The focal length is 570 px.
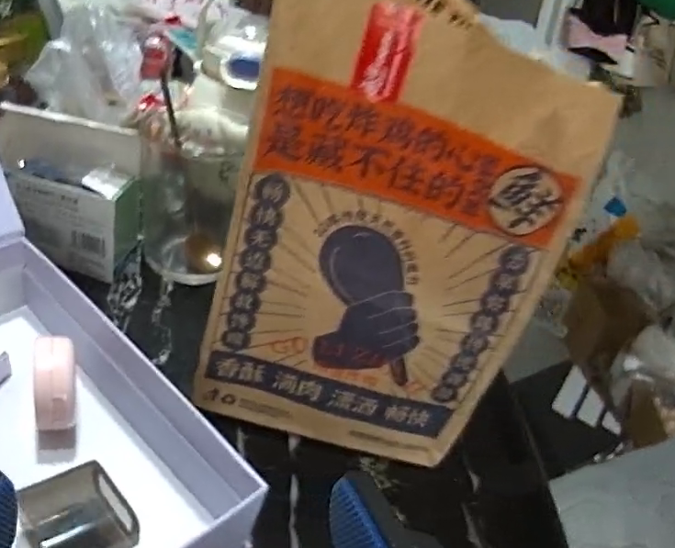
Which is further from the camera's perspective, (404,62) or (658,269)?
(658,269)

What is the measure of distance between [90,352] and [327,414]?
0.14 meters

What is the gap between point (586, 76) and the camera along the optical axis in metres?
1.77

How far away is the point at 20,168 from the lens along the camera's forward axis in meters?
0.35

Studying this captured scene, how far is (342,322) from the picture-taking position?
10.71 inches

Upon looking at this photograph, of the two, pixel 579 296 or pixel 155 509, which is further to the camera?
pixel 579 296

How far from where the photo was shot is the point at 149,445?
0.28 metres

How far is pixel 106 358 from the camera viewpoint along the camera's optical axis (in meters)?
0.28

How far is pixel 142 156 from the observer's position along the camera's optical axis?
36.1cm

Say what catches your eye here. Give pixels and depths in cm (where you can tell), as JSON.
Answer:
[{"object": "small grey metal case", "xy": [74, 522], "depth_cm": 20.1}, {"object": "pink round case", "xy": [53, 383], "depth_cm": 24.1}, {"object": "open white gift box", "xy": [232, 498]}, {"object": "tall brown paper bag", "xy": [388, 240], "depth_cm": 25.0}]

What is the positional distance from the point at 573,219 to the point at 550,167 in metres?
0.03

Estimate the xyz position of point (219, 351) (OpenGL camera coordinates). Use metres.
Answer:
(-0.060, -0.040, -0.284)

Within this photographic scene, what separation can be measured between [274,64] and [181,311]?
0.716 feet

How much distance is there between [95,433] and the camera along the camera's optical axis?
0.895 feet

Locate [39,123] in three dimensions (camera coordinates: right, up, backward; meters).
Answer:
(-0.200, 0.110, -0.344)

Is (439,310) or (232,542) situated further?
(439,310)

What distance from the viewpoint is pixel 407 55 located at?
7.97 inches

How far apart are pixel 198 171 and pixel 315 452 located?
22.7cm
